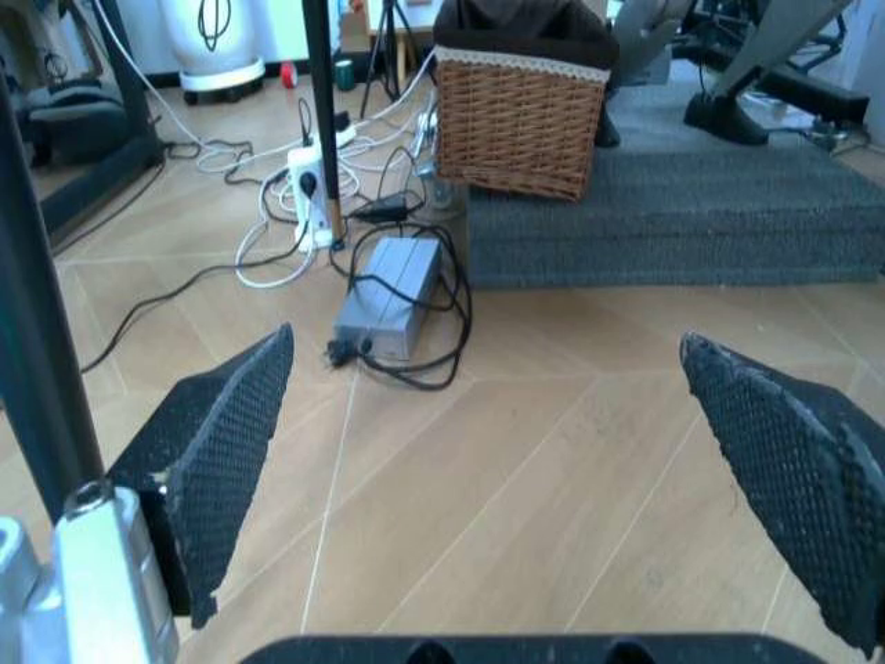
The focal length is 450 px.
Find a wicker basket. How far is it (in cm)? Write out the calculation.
Position in the image: (517, 116)
Edges: (439, 112), (594, 135)
Apparent size = √((594 − 439)² + (135 − 112)²) = 157 px
True size ≈ 28.6 cm
Depth = focal length × true size / apparent size = 450 × 28.6 / 157 = 82.0 cm
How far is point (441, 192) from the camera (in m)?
1.154
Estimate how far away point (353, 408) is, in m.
0.709
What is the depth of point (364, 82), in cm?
220.0
